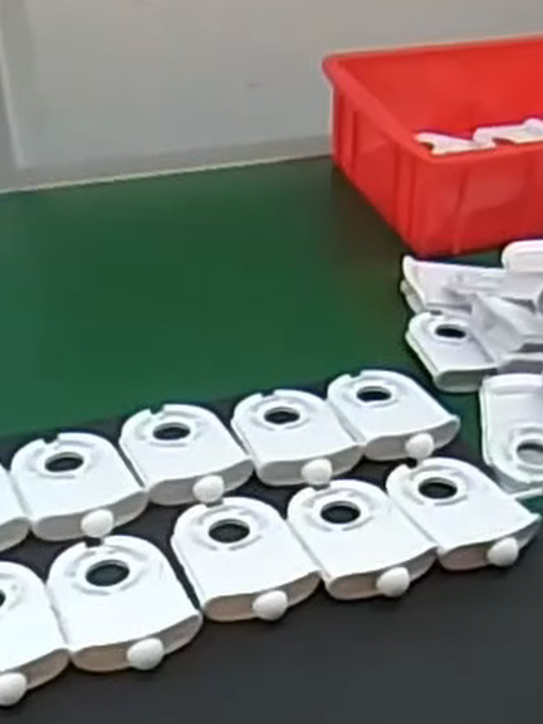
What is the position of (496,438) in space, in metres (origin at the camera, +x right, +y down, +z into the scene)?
(0.128, 0.044, 0.635)

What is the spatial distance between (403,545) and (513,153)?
367 mm

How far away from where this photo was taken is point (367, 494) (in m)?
0.587

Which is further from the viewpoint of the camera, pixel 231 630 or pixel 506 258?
pixel 506 258

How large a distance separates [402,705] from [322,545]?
9.2cm

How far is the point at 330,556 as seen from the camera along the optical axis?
0.539 m

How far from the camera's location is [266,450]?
60.8cm

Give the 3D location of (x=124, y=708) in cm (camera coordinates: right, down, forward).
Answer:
(-6.4, 15.0, 48.2)

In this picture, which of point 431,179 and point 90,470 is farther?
point 431,179

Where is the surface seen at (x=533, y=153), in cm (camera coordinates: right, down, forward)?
(18.7, -14.8, 80.7)

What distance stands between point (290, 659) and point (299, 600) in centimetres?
3.0

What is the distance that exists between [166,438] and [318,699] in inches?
7.49

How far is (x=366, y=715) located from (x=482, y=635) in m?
0.071

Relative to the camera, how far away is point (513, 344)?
67.3cm

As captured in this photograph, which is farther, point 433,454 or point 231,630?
point 433,454

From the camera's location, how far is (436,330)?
2.389ft

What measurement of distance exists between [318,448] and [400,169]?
11.28 inches

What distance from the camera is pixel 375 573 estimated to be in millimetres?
530

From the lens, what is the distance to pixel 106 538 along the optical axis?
559 millimetres

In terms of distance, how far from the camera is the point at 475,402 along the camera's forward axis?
26.18 inches

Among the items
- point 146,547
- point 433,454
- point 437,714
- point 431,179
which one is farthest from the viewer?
point 431,179

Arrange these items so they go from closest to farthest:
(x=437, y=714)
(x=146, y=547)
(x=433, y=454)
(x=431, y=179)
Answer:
1. (x=437, y=714)
2. (x=146, y=547)
3. (x=433, y=454)
4. (x=431, y=179)

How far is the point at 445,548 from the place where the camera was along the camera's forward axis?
54.1 cm
